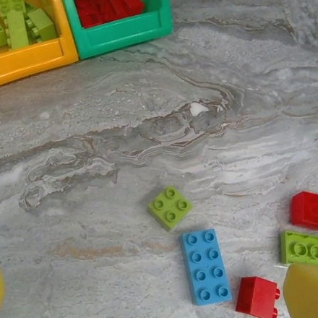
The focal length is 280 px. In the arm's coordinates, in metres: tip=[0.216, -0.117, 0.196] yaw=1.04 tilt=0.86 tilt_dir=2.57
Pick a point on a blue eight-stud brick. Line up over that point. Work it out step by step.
Blue eight-stud brick: at (204, 267)
Spot straight below the gripper: (135, 291)
Gap right in the image ≈ 0.062 m
Gap up in the image ≈ 0.020 m
Image right, in the arm's axes = (cos(yaw), sin(yaw)) = (cos(1.04), sin(1.04)) = (0.506, 0.862)
Image up, in the arm's axes = (-sin(yaw), cos(yaw)) = (-0.862, 0.506)
Move = gap right * image right + gap up * image up = 0.062 * (0.506, 0.862) + 0.020 * (-0.862, 0.506) = (0.014, 0.064) m
Goal = tip + move = (0.216, -0.117) + (0.014, 0.064) = (0.230, -0.053) m
Distance to move = sqrt(0.014^2 + 0.064^2) = 0.066 m
Lined up before moving (within 0.02 m)? 0.066 >= 0.02, so no
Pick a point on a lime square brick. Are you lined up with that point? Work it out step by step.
Lime square brick: at (170, 206)
Spot straight below the gripper: (135, 291)
Gap right in the image ≈ 0.034 m
Gap up in the image ≈ 0.076 m
Image right, in the arm's axes = (cos(yaw), sin(yaw)) = (cos(1.04), sin(1.04)) = (0.506, 0.862)
Image up, in the arm's axes = (-sin(yaw), cos(yaw)) = (-0.862, 0.506)
Move = gap right * image right + gap up * image up = 0.034 * (0.506, 0.862) + 0.076 * (-0.862, 0.506) = (-0.048, 0.068) m
Goal = tip + move = (0.216, -0.117) + (-0.048, 0.068) = (0.168, -0.049) m
Distance to move = sqrt((-0.048)^2 + 0.068^2) = 0.083 m
Lined up (within 0.02 m)? 0.083 >= 0.02, so no
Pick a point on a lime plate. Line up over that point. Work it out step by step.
Lime plate: at (315, 250)
Spot straight below the gripper: (135, 291)
Gap right in the image ≈ 0.177 m
Gap up in the image ≈ 0.037 m
Image right, in the arm's axes = (cos(yaw), sin(yaw)) = (cos(1.04), sin(1.04)) = (0.506, 0.862)
Image up, in the arm's axes = (-sin(yaw), cos(yaw)) = (-0.862, 0.506)
Move = gap right * image right + gap up * image up = 0.177 * (0.506, 0.862) + 0.037 * (-0.862, 0.506) = (0.058, 0.171) m
Goal = tip + move = (0.216, -0.117) + (0.058, 0.171) = (0.274, 0.054) m
Distance to move = sqrt(0.058^2 + 0.171^2) = 0.181 m
Lined up before moving (within 0.02 m)? 0.181 >= 0.02, so no
